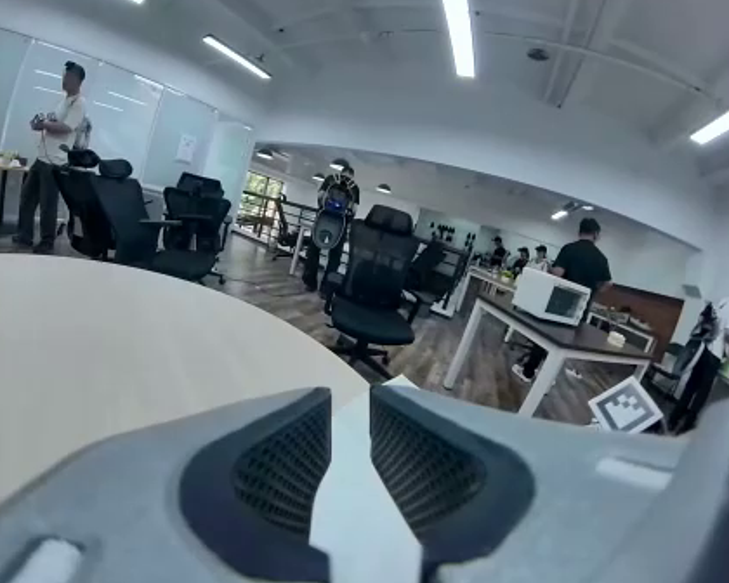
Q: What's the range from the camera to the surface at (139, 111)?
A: 256.9cm
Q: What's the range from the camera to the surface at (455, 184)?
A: 464.2cm
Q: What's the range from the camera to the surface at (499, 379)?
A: 219.3cm
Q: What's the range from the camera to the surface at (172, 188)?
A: 154.2cm
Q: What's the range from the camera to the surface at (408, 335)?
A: 152.5cm
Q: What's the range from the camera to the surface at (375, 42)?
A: 287.5cm
